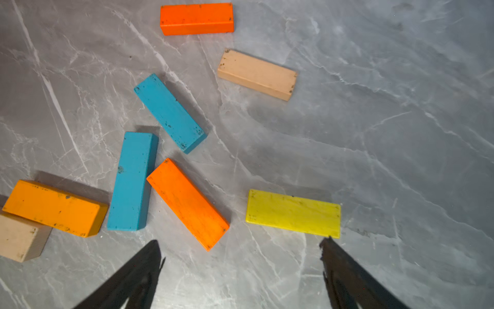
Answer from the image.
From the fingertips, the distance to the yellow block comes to 8.6 cm.
